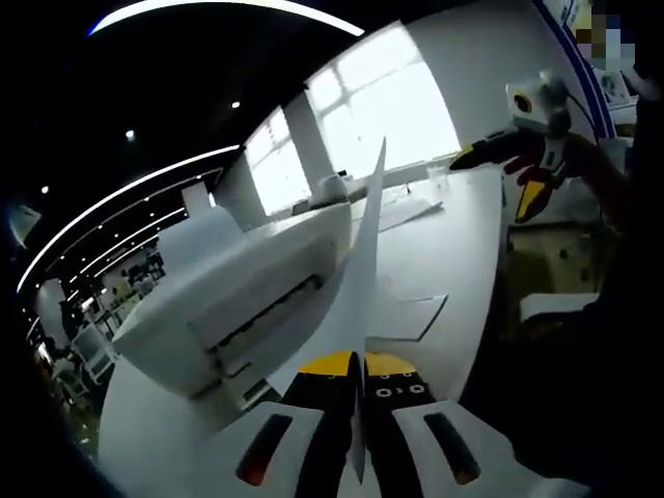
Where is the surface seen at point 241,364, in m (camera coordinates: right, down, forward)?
(-0.150, 0.155, 0.240)

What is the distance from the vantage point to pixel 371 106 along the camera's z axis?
7.168 ft

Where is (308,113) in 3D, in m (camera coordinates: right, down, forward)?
(-0.635, -2.007, 2.720)

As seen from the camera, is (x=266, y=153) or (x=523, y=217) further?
(x=266, y=153)

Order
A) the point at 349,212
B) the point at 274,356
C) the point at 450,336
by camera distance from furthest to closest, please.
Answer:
1. the point at 349,212
2. the point at 274,356
3. the point at 450,336

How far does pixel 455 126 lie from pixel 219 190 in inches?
250.70

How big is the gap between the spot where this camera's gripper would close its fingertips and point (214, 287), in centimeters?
17.2

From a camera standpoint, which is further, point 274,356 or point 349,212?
point 349,212

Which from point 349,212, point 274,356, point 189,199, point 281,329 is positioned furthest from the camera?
point 189,199

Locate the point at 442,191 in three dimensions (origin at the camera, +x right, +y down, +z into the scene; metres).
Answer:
(0.440, -0.285, 0.971)

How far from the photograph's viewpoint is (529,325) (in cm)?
24.6

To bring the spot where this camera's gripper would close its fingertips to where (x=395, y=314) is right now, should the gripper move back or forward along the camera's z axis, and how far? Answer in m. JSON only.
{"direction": "forward", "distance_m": 0.083}

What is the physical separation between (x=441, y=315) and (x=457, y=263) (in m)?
0.136

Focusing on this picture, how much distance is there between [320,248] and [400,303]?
0.619ft

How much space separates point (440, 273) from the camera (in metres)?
0.333

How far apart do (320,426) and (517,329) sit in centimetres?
34.0

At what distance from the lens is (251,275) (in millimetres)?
243

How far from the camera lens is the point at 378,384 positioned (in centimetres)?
7.7

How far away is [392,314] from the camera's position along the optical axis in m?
0.211

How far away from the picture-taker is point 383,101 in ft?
6.781

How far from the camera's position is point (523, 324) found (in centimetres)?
25.7

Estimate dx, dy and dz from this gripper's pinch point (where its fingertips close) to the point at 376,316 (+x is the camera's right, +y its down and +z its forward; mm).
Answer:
(28, 21, 101)

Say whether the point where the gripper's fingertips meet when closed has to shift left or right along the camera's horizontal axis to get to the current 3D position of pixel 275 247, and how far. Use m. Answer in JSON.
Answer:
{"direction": "left", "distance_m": 0.093}

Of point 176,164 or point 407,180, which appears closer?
point 407,180

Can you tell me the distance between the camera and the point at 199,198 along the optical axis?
14.652 feet

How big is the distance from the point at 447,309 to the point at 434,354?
0.239 ft

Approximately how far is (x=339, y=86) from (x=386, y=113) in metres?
0.783
